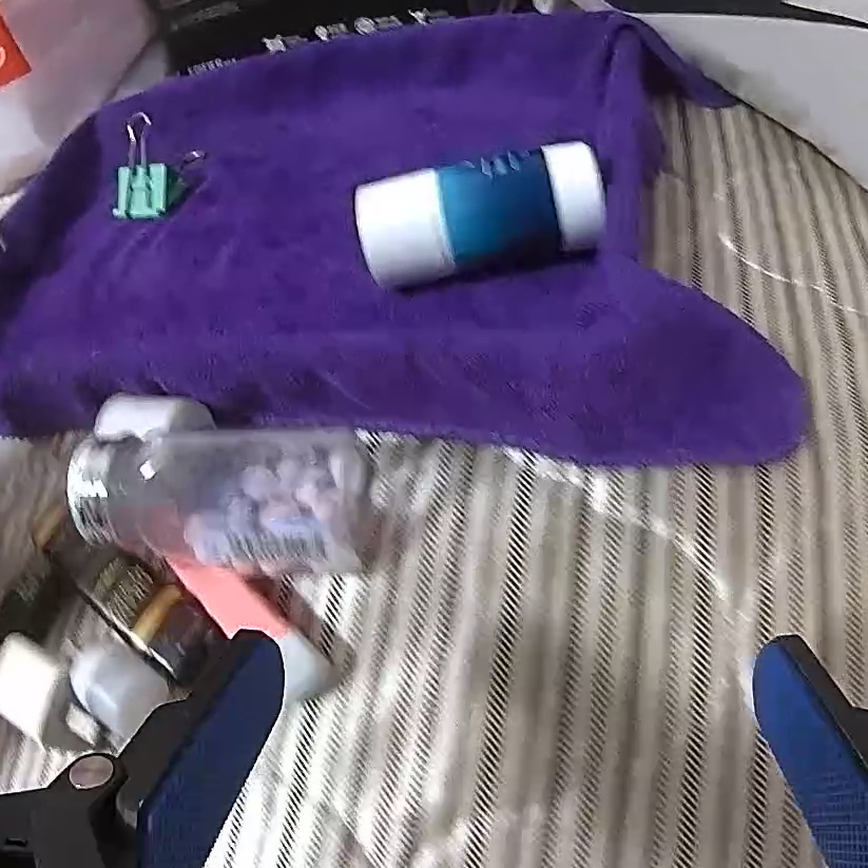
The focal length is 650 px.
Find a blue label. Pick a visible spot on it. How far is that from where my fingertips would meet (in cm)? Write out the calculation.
Where the fingertips would meet: pixel (525, 642), depth ≈ 12.9 cm
Blue label: pixel (497, 205), depth ≈ 18.5 cm
Ahead = object depth − fingertip depth = 18.5 − 12.9 = 5.6 cm
Right of the fingertips ≈ -0.8 cm
Down from the fingertips ≈ -11.4 cm
Distance = √(ahead² + right² + down²) = √(5.6² + (-0.8)² + (-11.4)²) = 12.7 cm
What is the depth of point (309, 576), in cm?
17.2
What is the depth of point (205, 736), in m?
0.077
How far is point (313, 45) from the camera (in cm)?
27.1
